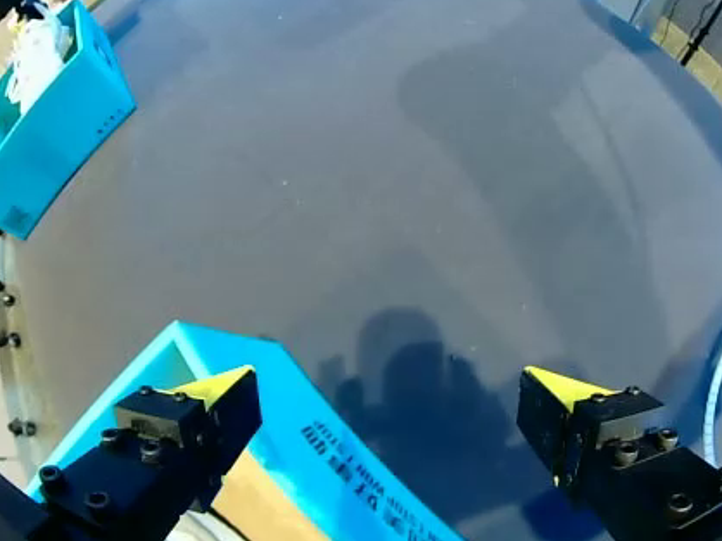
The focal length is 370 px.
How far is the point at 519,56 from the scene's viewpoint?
35.0cm

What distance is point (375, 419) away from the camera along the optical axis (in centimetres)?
28.1

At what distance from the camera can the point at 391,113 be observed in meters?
0.352

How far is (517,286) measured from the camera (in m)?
0.290

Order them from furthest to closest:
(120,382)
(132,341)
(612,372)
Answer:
(132,341), (612,372), (120,382)

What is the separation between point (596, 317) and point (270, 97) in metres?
0.413

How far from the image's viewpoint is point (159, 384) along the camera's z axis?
0.613ft

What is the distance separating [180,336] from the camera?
0.563 ft

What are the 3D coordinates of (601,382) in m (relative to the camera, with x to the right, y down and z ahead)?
(0.204, 0.103, 0.256)

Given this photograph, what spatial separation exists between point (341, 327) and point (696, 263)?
0.367 meters

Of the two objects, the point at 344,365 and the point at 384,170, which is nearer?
the point at 344,365

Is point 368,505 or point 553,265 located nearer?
point 368,505

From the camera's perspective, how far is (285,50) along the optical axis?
403 mm

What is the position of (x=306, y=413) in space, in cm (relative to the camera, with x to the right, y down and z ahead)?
(-3.7, 9.7, 23.1)

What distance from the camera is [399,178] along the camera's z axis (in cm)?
33.1

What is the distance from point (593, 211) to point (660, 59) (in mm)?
317

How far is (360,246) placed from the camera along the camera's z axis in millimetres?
320

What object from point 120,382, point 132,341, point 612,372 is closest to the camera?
point 120,382

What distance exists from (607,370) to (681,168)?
0.254 metres

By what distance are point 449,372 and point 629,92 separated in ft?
1.286

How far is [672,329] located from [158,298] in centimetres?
51.5

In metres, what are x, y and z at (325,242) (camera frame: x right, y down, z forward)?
(-0.032, -0.024, 0.326)

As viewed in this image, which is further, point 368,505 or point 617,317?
point 617,317
